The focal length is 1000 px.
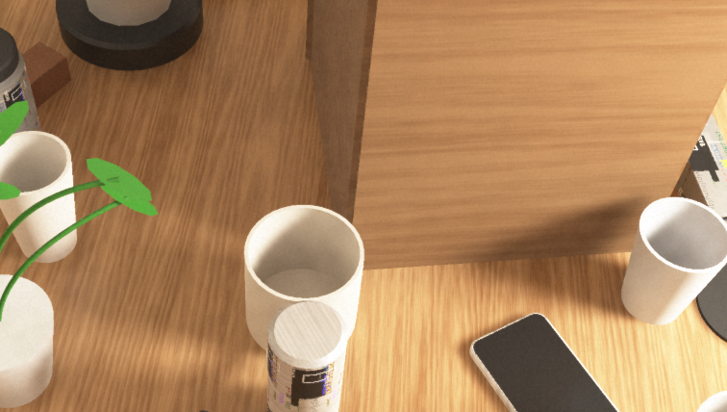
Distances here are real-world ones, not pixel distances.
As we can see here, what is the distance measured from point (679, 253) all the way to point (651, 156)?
10.8 cm

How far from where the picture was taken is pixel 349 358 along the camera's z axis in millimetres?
805

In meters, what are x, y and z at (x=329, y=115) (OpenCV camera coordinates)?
(-0.030, -0.079, 0.877)

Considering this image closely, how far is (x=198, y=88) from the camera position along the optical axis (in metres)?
0.982

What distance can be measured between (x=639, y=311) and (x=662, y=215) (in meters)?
0.084

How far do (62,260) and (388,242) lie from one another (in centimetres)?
27.6

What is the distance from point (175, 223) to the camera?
87.6cm

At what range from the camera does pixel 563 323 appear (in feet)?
2.762

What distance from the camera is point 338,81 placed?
804 millimetres

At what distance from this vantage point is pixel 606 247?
0.885m

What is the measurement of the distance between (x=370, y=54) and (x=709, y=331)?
1.313ft

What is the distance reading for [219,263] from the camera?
853mm

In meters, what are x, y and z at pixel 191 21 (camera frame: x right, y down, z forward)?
(-0.170, -0.183, 0.993)

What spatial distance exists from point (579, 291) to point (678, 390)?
0.116 m

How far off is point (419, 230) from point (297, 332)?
19.9 centimetres

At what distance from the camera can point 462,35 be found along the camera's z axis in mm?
661

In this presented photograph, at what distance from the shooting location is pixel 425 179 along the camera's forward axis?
0.775 m

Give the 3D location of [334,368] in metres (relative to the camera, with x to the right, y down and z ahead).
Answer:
(-0.019, 0.108, 0.663)
